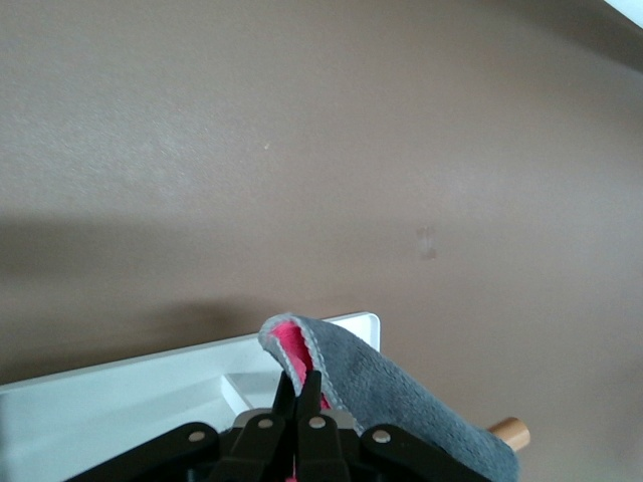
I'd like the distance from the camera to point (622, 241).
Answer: about 21.5 inches
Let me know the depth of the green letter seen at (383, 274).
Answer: no green letter in this image
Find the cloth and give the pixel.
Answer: (402, 386)
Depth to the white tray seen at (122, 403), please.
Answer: about 8.5 inches
